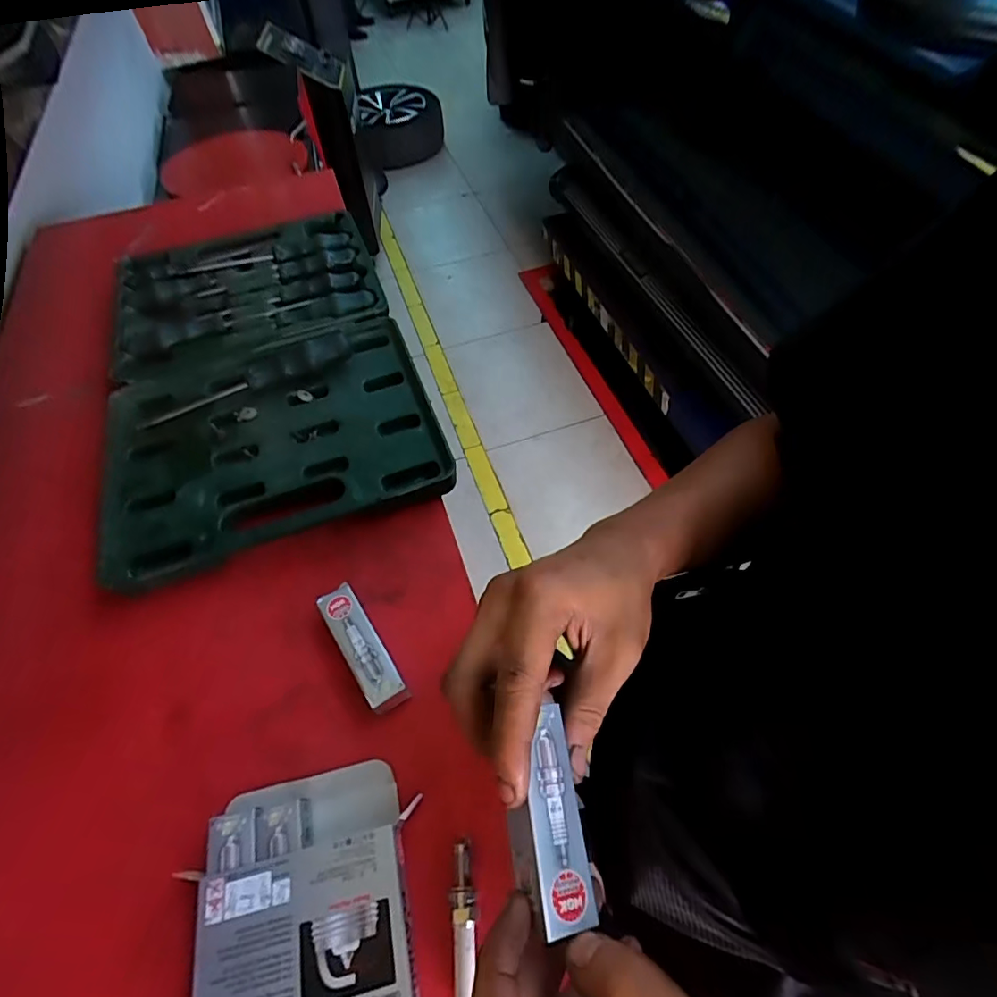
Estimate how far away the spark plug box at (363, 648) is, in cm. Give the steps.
Opposite edges: (331, 591), (394, 707)
True size ≈ 8.9 cm
Apparent size = √((394 − 331)² + (707 − 591)²) = 132 px
Focal length ≈ 520 px
Distance = focal length × true size ÷ apparent size = 520 × 8.9 ÷ 132 = 35.1 cm
